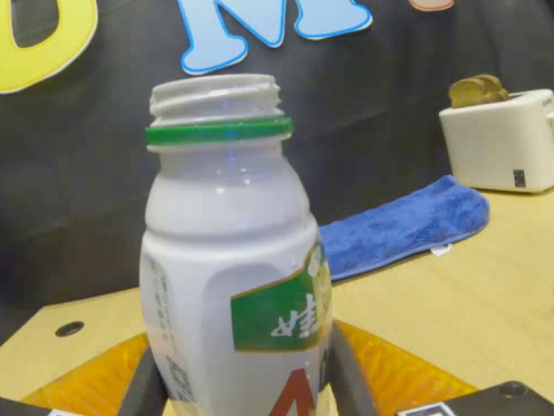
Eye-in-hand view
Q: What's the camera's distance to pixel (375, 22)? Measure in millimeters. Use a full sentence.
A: Measured from the camera, pixel (375, 22) is 621 mm away.
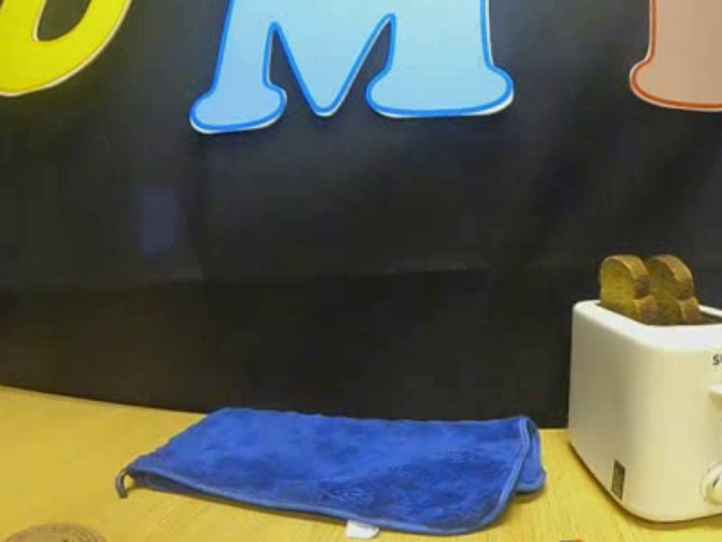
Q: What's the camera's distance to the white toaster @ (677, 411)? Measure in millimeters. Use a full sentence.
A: Measured from the camera, the white toaster @ (677, 411) is 341 mm away.
